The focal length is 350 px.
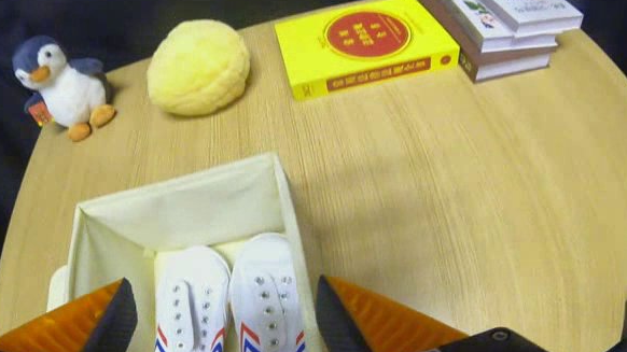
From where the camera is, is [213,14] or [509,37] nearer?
[509,37]

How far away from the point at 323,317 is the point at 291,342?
5.48 inches

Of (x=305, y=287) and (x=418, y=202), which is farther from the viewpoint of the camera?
(x=418, y=202)

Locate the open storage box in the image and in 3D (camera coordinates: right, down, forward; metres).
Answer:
(178, 199), at (-0.106, 0.023, 0.267)

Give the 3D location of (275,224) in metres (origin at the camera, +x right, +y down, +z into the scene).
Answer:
(-0.034, 0.052, 0.328)

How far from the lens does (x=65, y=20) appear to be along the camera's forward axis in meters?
0.568

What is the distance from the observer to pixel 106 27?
0.611 metres

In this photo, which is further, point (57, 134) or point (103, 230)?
point (57, 134)

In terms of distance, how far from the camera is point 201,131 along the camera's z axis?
0.473 metres

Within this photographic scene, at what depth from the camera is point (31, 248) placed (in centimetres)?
38.3

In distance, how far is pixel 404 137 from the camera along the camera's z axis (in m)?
0.420

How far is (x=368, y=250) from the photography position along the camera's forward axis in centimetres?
34.0

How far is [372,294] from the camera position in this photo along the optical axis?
5.48 inches

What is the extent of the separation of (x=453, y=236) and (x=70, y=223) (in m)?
0.477

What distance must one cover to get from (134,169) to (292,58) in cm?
29.3

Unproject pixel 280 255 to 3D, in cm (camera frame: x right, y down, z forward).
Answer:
(-2.7, 8.2, 30.8)

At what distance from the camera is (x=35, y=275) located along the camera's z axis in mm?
355

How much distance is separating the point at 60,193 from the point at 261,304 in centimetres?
38.7
